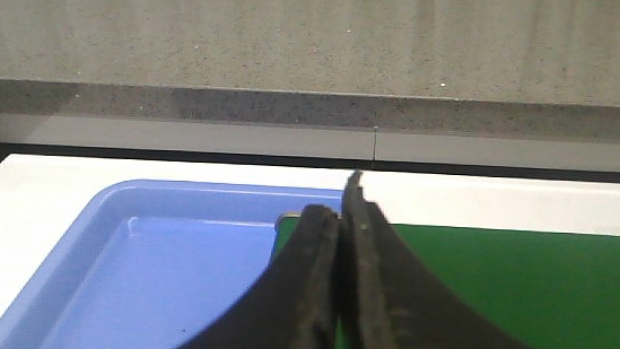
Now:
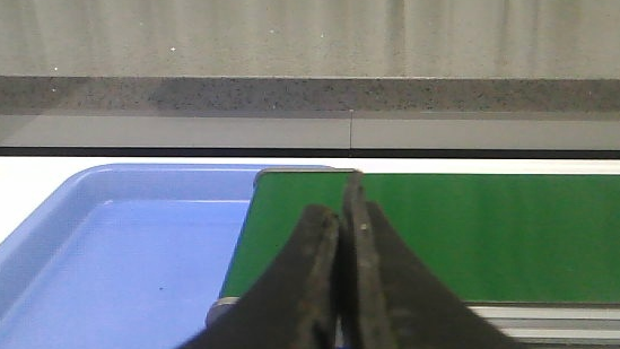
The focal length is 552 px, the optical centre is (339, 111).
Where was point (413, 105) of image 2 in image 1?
[440, 124]
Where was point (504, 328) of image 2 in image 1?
out of view
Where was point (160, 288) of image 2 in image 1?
[183, 332]
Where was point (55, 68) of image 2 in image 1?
[79, 71]
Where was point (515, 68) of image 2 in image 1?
[549, 87]
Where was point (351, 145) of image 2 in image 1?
[374, 156]
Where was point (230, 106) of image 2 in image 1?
[253, 118]
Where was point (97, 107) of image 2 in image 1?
[121, 114]
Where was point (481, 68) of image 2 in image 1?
[513, 85]
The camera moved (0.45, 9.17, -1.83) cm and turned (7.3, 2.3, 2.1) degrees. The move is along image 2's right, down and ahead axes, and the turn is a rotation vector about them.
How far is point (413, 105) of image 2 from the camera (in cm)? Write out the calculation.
Same point in image 1: (440, 124)
Lens distortion: small
With the camera's turn undone = (440, 124) rotated by (-7.3, -2.3, -2.1) degrees = (420, 191)
Parallax in y = 191 - 105 = 86 px
Pixels from centre = 191 - 111 = 80 px
Depth = (focal length × move down - pixels from centre × move ahead) / parallax = (552 × 9.17 - 80 × (-1.83)) / 86 = (5061.84 - (-146.4)) / 86 = 5208.24 / 86 = 60.6 cm
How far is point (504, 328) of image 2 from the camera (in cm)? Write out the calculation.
Same point in image 1: out of view, so can't triangulate
Estimated depth ≈ 29.5 cm
